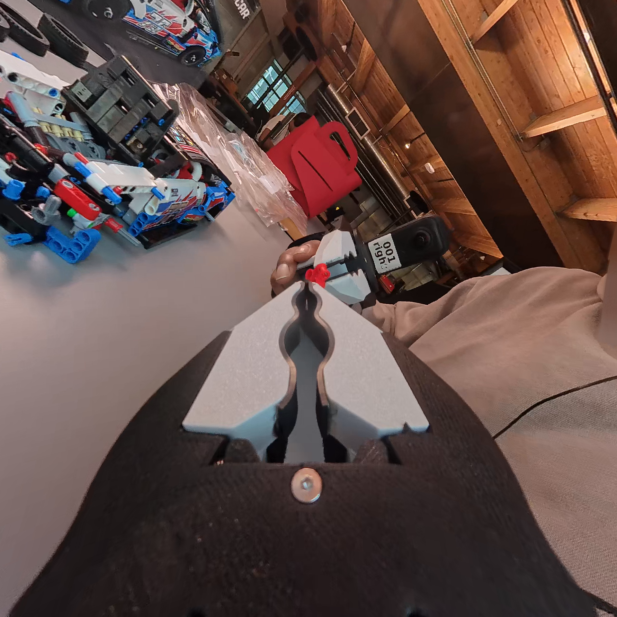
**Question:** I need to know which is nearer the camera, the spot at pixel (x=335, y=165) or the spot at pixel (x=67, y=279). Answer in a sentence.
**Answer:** The spot at pixel (x=67, y=279) is closer to the camera.

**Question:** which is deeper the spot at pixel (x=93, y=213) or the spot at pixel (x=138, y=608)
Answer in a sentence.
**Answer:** The spot at pixel (x=93, y=213) is the farther one.

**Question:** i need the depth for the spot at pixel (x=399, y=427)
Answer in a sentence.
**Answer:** I'd estimate 65 mm.

